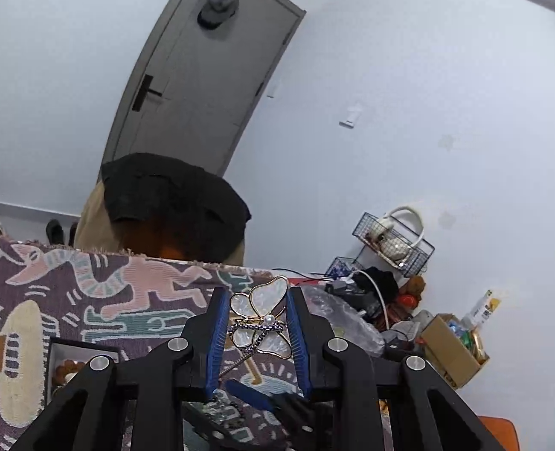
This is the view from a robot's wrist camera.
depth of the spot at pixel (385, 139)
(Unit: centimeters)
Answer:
101.9
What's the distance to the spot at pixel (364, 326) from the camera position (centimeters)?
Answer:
55.9
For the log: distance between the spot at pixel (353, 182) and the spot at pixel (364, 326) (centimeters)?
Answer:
71.5
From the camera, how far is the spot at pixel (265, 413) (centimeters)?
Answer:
36.7
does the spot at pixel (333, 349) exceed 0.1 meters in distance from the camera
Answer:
No
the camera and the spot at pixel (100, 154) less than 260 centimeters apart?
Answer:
Yes
